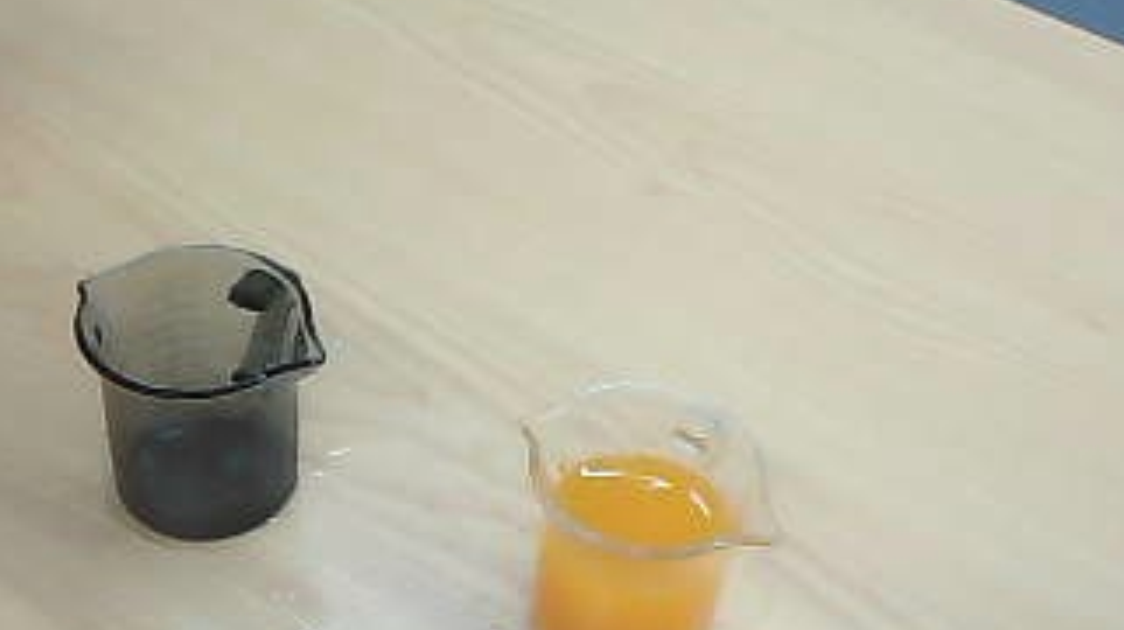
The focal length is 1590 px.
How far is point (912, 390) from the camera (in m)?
0.526
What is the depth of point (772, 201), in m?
0.593
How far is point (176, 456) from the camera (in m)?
0.419
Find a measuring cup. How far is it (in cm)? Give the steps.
Position in the image: (197, 397)
Edge pixels: (173, 245), (249, 529)
Span in pixels = √((249 - 173)² + (529 - 245)²) = 294 px
True span ≈ 8.1 cm
Depth = focal length · true span / span in pixels = 1590 · 8.1 / 294 = 43.8 cm
